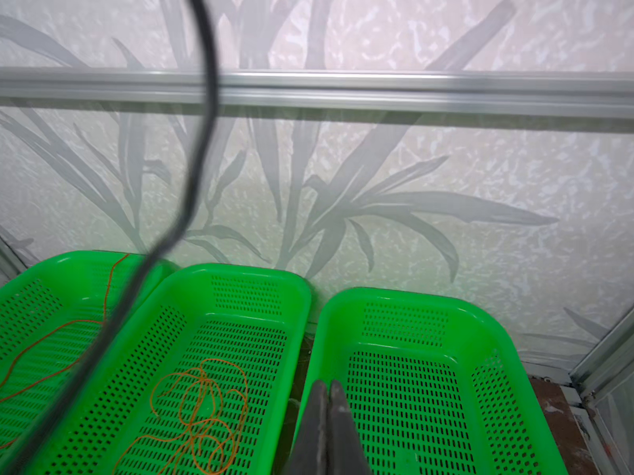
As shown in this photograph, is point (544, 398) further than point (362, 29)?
Yes

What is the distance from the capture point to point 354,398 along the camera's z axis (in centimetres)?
39.9

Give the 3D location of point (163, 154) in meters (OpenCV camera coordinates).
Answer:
(-0.228, -0.116, 0.407)

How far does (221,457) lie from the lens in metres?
0.354

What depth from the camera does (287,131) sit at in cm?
34.3

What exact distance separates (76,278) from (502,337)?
76.9 centimetres

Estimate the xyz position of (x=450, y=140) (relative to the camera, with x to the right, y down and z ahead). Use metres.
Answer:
(0.153, -0.103, 0.303)

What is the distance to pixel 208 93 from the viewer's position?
303mm

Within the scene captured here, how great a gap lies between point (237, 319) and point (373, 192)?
0.342 metres

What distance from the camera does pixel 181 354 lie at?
467 mm

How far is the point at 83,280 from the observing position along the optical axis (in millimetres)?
558

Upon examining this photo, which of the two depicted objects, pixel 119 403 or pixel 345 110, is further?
pixel 119 403

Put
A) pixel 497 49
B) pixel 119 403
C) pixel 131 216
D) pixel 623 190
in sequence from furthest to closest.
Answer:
1. pixel 131 216
2. pixel 119 403
3. pixel 623 190
4. pixel 497 49

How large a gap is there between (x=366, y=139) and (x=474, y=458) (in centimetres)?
40.1

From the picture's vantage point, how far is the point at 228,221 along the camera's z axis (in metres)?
0.451

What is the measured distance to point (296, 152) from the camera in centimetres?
35.6

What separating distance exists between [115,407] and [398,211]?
0.461m
